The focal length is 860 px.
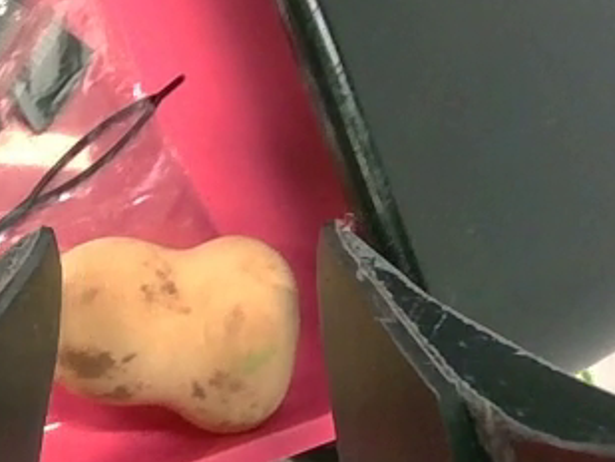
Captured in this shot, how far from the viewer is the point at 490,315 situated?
0.179 m

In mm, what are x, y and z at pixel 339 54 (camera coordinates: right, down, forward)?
(6, -34, 167)

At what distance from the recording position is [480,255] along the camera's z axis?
7.11 inches

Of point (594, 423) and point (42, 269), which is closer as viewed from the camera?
point (594, 423)

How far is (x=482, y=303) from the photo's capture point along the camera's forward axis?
0.178m

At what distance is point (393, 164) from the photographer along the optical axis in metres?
0.169

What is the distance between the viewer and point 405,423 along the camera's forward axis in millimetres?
97

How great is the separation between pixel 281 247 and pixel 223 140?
29mm

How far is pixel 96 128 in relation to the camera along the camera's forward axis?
19.2 cm

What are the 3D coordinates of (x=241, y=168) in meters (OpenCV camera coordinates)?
(-0.016, -0.015, 0.203)

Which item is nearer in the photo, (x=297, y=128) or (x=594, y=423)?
(x=594, y=423)

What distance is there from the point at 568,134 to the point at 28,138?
12.6 cm

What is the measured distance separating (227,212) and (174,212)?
0.043ft

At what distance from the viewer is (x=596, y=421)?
7.4 cm

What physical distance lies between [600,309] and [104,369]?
0.117 metres

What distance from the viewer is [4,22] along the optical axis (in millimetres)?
178

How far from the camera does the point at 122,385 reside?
6.33 inches

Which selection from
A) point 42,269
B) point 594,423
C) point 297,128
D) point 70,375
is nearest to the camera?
point 594,423

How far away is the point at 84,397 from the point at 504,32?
12.5 cm

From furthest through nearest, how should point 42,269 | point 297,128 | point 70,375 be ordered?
point 297,128 → point 70,375 → point 42,269

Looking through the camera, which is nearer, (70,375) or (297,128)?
(70,375)

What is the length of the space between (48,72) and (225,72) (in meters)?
0.043

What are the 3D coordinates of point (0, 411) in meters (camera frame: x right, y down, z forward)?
(-0.038, 0.023, 0.106)
